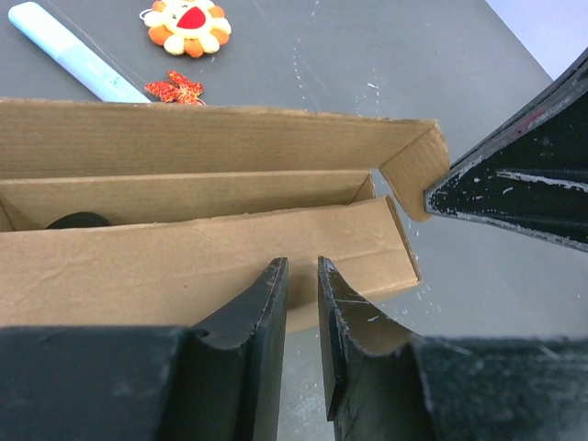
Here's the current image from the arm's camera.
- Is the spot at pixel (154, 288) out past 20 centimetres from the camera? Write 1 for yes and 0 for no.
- 0
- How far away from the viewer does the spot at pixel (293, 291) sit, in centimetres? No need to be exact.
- It's about 15 centimetres away.
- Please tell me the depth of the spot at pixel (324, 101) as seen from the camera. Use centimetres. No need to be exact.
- The depth is 34 centimetres.
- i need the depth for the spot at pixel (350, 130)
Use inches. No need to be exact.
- Looks like 6 inches.
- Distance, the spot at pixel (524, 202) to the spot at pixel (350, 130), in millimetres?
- Roughly 76 millimetres.
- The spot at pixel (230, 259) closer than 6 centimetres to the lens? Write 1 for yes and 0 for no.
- 0
